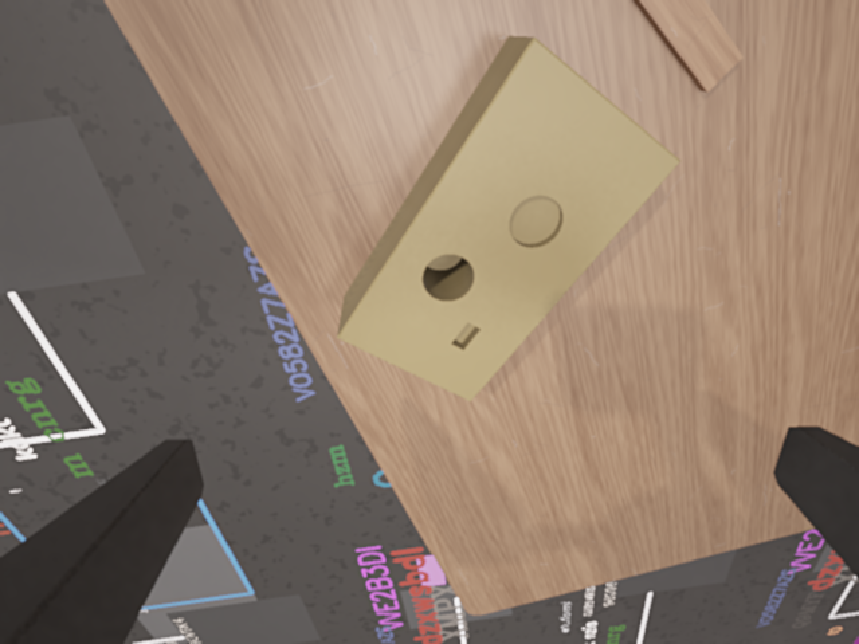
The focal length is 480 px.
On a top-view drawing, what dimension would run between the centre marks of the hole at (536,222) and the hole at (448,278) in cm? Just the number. 3
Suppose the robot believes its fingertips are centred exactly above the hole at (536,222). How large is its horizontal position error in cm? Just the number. 3
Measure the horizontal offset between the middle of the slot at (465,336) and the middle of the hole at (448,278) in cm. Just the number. 2
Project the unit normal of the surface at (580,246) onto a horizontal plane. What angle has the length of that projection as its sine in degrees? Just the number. 0
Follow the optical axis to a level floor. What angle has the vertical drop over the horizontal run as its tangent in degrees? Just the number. 58
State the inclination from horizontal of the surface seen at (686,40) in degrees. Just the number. 0
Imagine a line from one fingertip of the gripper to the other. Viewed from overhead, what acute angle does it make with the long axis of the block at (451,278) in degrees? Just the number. 55
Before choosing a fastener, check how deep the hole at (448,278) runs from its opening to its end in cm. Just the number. 2
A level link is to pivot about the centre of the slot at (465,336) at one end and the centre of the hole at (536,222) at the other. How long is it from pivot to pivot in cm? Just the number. 4
